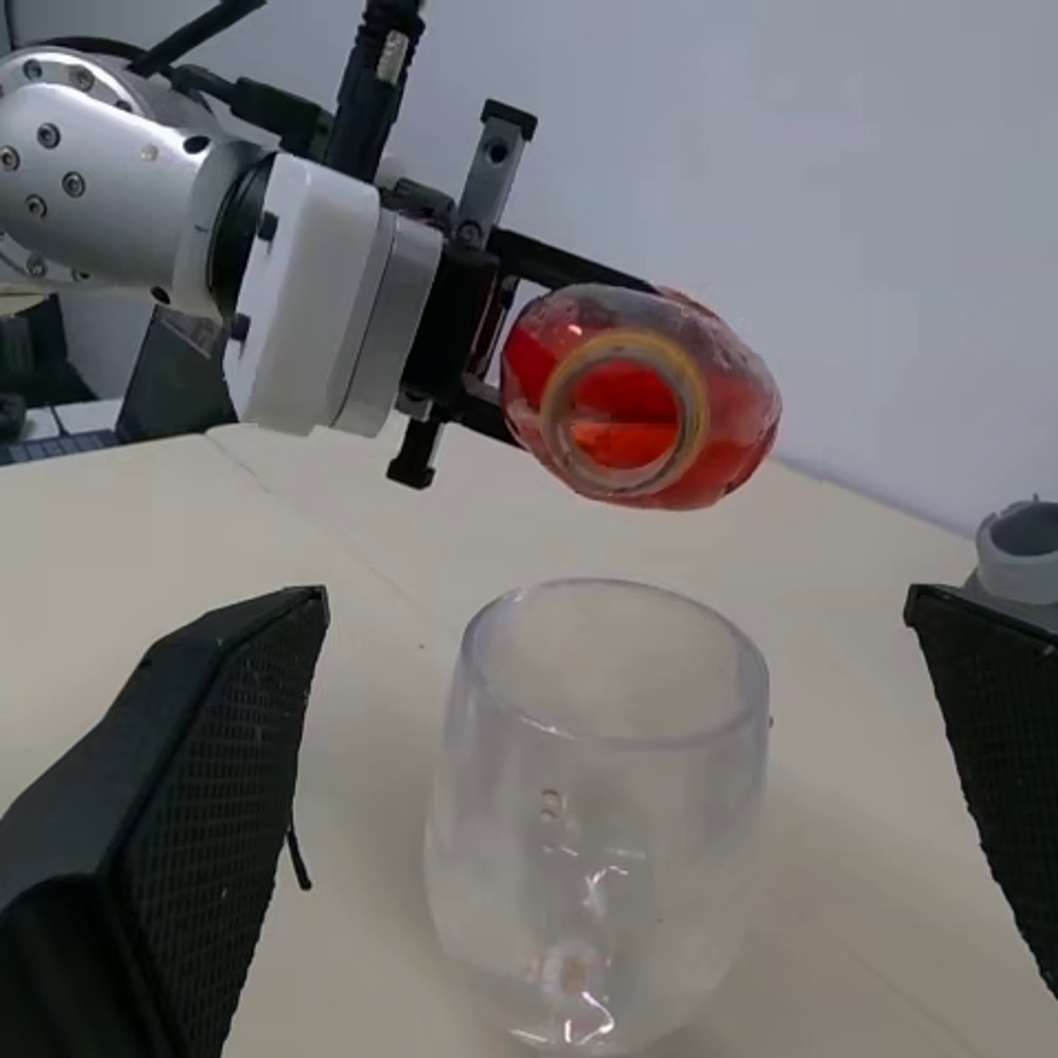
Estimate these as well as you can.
Edge to edge, how wide is the drink? A rough figure will do.

approx. 6cm

Where along the depth axis is the drink, counting from the camera? A rough figure will do.

approx. 18cm

